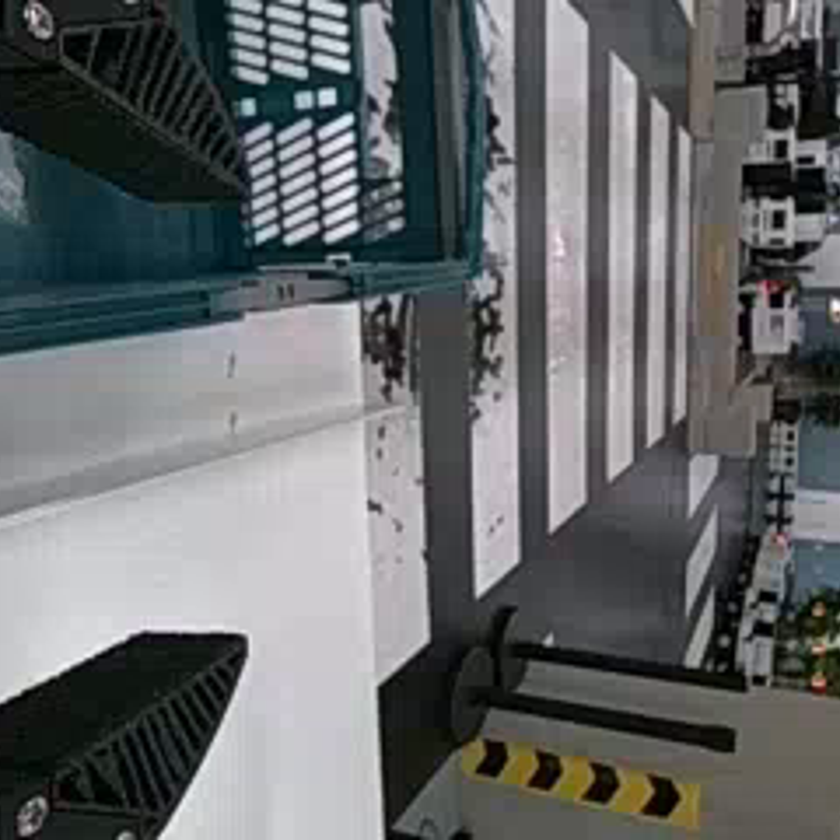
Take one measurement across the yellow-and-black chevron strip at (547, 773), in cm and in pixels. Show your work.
Real size: about 78.1 cm
Endpoints: (462, 754), (698, 808)
Apparent size = sqrt((698 - 462)^2 + (808 - 754)^2) = 242 px
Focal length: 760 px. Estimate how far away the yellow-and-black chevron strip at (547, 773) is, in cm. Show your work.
Depth = focal length * real size / apparent size = 760 * 78.1 / 242 = 245.3 cm
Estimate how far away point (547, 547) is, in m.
3.299
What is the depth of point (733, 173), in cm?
729.1
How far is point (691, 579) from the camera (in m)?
7.252
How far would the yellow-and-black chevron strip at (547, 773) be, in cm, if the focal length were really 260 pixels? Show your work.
Depth = focal length * real size / apparent size = 260 * 78.1 / 242 = 83.9 cm
